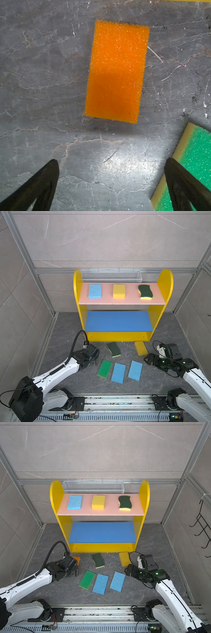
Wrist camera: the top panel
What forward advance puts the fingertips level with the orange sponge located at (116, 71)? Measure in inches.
3.3
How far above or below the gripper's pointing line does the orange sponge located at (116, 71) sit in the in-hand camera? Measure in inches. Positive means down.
-2.1
